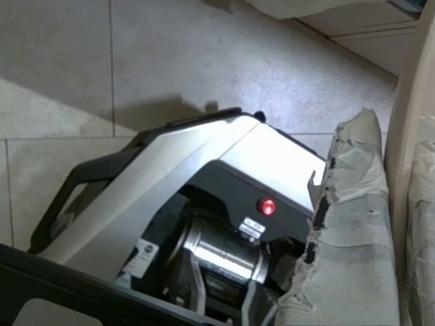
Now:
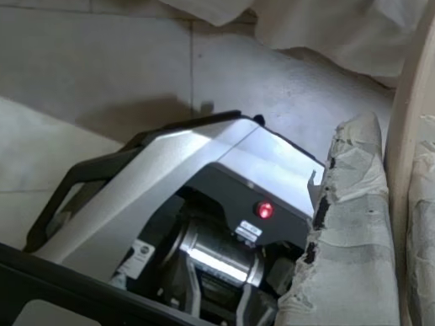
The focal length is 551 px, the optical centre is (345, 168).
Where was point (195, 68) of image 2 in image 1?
[114, 11]
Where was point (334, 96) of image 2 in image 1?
[271, 46]
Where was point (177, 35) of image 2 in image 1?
out of view
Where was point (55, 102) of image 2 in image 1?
out of view
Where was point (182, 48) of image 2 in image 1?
out of view
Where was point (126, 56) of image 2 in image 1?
out of view
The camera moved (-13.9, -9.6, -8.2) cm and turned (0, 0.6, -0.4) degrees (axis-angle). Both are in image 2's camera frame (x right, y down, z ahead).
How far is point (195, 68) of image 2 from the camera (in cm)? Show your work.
In image 1: (114, 11)
Lens distortion: small
Without the rotation = (114, 11) rotated by (0, -0.6, 0.4) degrees = (108, 9)
Parallax in x = 108 - 195 = -87 px
Pixels from centre = 108 - 345 = -237 px
Depth = (focal length * move right - pixels from centre * move ahead) / parallax = (551 * (-13.9) - (-237) * (-8.2)) / (-87) = (-7658.9 - 1943.4) / (-87) = -9602.3 / (-87) = 110.4 cm
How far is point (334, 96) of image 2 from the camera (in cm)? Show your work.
In image 1: (271, 46)
Lens distortion: small
Without the rotation = (271, 46) rotated by (0, -0.6, 0.4) degrees = (266, 45)
Parallax in x = 266 - 334 = -68 px
Pixels from centre = 266 - 345 = -79 px
Depth = (focal length * move right - pixels from centre * move ahead) / parallax = (551 * (-13.9) - (-79) * (-8.2)) / (-68) = (-7658.9 - 647.8) / (-68) = -8306.7 / (-68) = 122.2 cm
